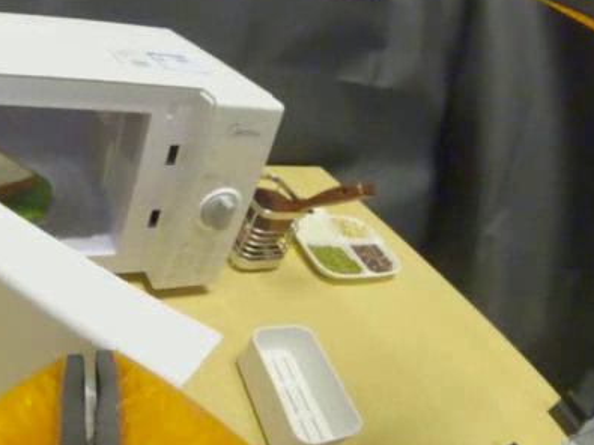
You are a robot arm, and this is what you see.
- distance from camera to the surface at x=124, y=20: 694 mm
- line length the small divided dish seen at x=349, y=248 to the surface at x=423, y=51: 614 mm
- the white microwave seen at x=169, y=113 camera range: 422 mm
